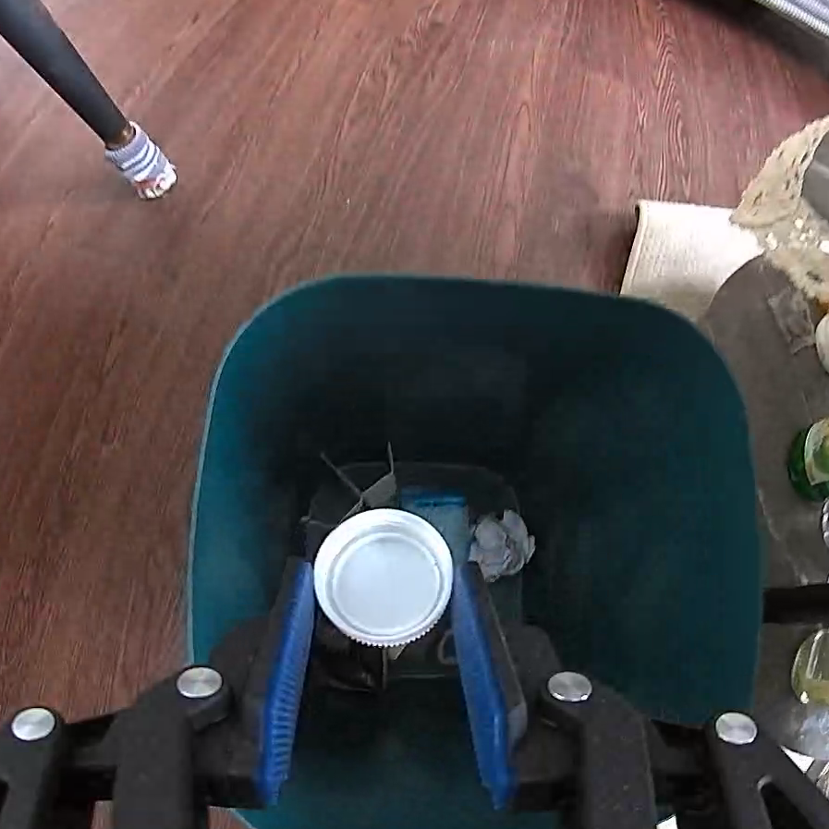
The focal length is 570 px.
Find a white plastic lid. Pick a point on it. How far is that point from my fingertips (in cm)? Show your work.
Where the fingertips would meet: pixel (379, 581), depth ≈ 13.1 cm
White plastic lid: pixel (383, 569), depth ≈ 13.0 cm
Forward = object depth - fingertip depth = 13.0 - 13.1 = -0.1 cm
Right of the fingertips ≈ 0.1 cm
Down from the fingertips ≈ -0.3 cm
Distance = √(forward² + right² + down²) = √((-0.1)² + 0.1² + (-0.3)²) = 0.3 cm
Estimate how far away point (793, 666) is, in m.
0.336
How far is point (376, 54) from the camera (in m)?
0.612
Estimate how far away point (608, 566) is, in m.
0.337
